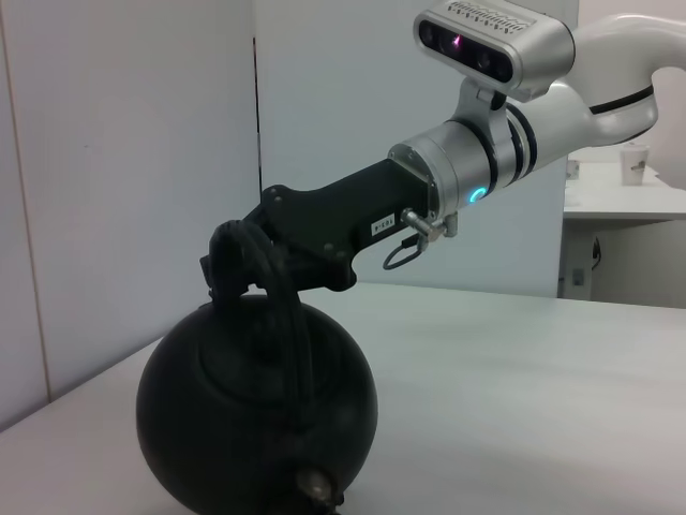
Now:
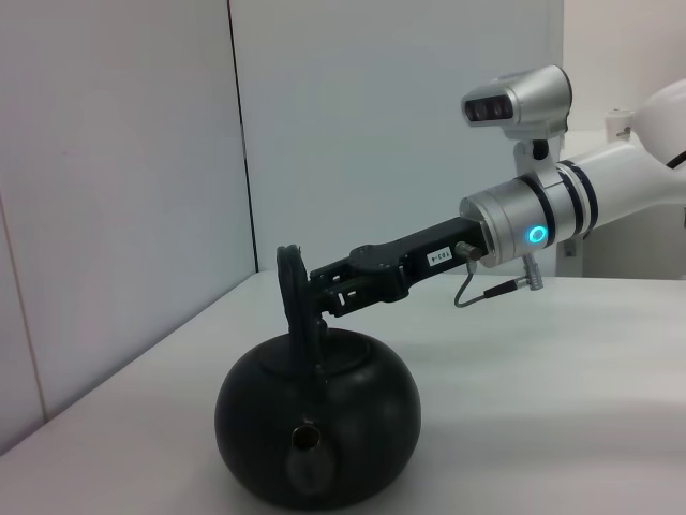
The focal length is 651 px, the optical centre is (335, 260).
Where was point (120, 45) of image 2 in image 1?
[145, 48]
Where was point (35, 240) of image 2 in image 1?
[51, 227]
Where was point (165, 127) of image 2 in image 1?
[183, 128]
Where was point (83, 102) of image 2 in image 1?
[106, 99]
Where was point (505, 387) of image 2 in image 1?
[494, 397]
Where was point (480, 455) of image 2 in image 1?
[464, 458]
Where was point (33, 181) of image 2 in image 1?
[53, 171]
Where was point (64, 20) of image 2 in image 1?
[94, 21]
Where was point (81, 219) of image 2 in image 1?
[97, 210]
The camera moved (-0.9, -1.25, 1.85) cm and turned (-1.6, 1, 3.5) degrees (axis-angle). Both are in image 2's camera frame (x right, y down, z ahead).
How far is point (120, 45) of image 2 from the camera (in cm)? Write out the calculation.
In image 1: (145, 48)
Lens distortion: small
Without the rotation = (145, 48) rotated by (1.6, -1, -3.5) degrees = (117, 39)
Shift in y = 39 − 45 = -6 px, too small to triangulate
Estimated depth ≈ 63.1 cm
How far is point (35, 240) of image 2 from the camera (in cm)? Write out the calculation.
In image 1: (51, 227)
Lens distortion: small
Without the rotation = (51, 227) rotated by (1.6, -1, -3.5) degrees = (35, 226)
Shift in y = 226 − 240 = -14 px
Pixels from centre = 226 − 260 = -34 px
Depth = (focal length × move down − pixels from centre × move ahead) ÷ shift = (651 × (-1.25) − (-34) × 1.85) ÷ (-14) = (-813.75 − (-62.9)) ÷ (-14) = -750.85 ÷ (-14) = 53.6 cm
